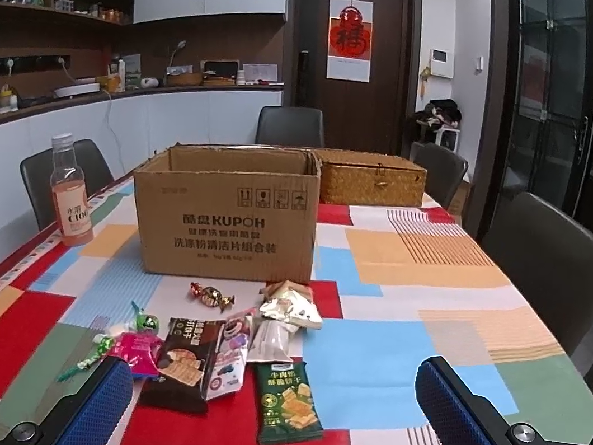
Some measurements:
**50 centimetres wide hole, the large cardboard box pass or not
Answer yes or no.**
Yes.

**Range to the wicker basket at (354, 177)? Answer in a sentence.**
Its depth is about 72.7 centimetres.

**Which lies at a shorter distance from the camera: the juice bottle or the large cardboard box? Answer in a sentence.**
The large cardboard box is nearer.

